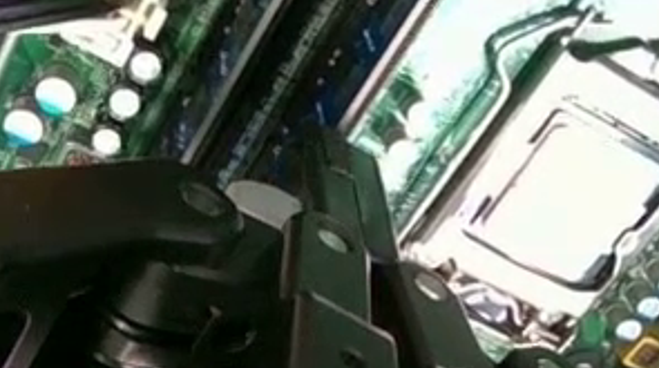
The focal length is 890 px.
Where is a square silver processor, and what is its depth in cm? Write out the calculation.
Location: (572, 179)
Endpoints: (492, 286), (648, 86)
Size in the image = √((648 − 492)² + (286 − 86)²) = 254 px
True size ≈ 5.4 cm
Depth = focal length × true size ÷ size in the image = 890 × 5.4 ÷ 254 = 18.9 cm
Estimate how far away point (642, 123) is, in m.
0.183
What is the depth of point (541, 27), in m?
0.176
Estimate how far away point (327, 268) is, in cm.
11.5
